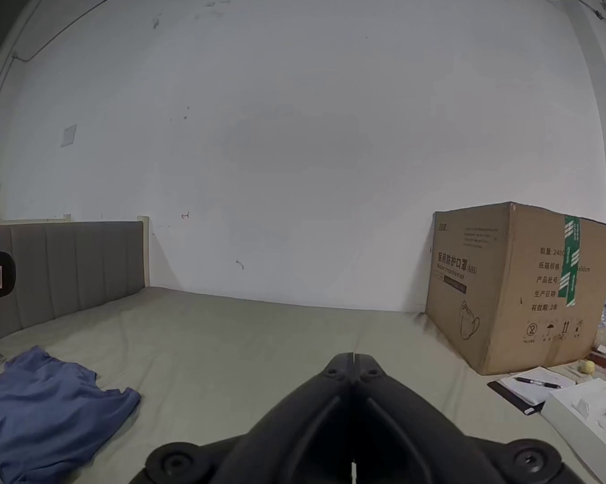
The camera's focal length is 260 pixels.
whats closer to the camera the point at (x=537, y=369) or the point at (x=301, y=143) The point at (x=537, y=369).
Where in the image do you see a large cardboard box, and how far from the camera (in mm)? (x=522, y=281), 498 mm
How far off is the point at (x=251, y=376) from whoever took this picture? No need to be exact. 574 mm.
